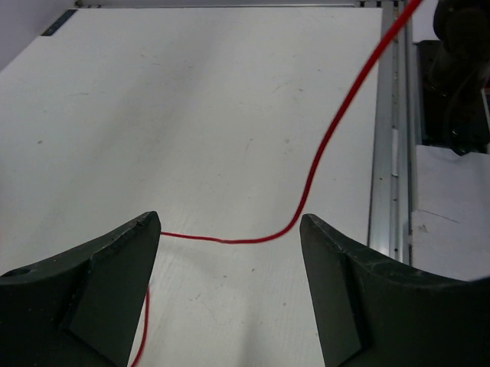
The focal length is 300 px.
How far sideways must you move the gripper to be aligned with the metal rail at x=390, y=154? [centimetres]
The side-to-side move that centers the gripper on the metal rail at x=390, y=154 is 19.1 cm to the right.
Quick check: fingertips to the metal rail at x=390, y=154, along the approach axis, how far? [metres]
To be level with the metal rail at x=390, y=154, the gripper must still advance 0.186 m.
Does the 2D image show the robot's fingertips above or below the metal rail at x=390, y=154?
The robot's fingertips appear below the metal rail at x=390, y=154 in the 2D image.
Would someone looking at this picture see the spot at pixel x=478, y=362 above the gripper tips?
No.
